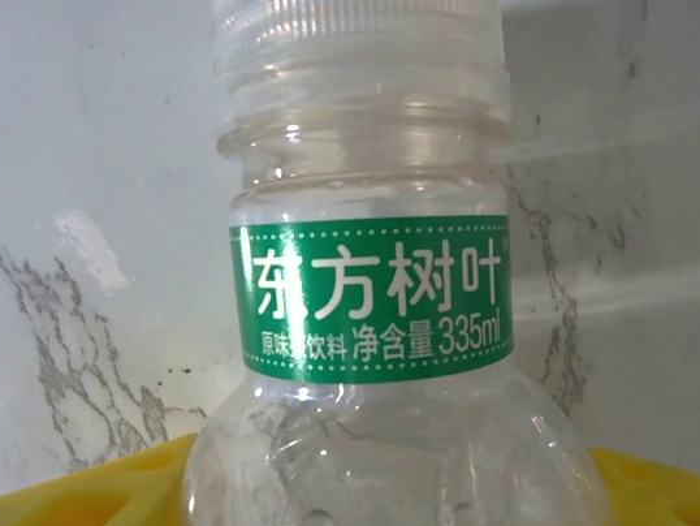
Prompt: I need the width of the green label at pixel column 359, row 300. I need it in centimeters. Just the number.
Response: 2.2

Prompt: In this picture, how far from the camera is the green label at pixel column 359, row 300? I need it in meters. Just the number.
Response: 0.069

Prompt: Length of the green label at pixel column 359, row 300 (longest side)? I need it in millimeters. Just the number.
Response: 42

